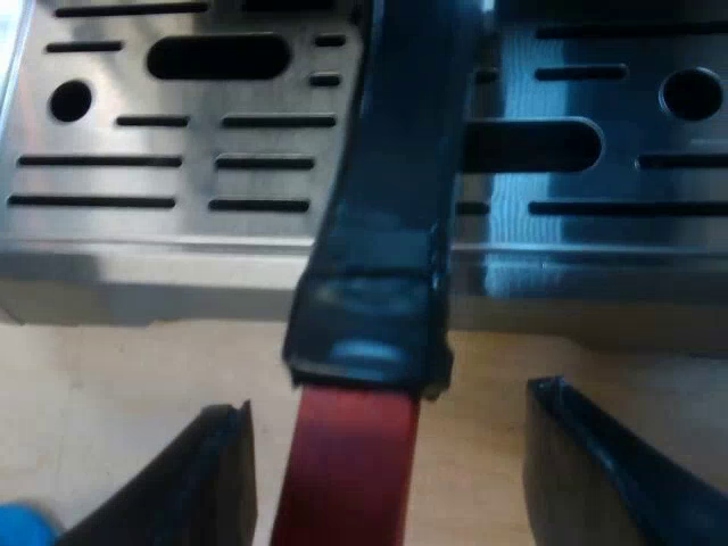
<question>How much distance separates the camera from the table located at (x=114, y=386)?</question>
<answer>0.293 m.</answer>
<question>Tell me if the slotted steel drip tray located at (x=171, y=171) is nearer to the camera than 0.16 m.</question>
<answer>No.</answer>
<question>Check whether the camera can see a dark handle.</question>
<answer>Yes.</answer>
